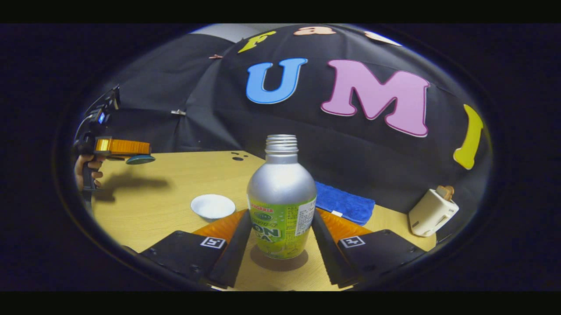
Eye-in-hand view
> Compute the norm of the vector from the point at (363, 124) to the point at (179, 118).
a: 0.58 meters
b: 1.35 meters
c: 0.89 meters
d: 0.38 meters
c
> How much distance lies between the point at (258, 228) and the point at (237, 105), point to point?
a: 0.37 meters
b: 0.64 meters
b
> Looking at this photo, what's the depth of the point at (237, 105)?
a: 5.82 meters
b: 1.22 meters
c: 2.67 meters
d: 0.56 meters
d
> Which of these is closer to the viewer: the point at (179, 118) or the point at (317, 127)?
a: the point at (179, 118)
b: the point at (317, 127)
b
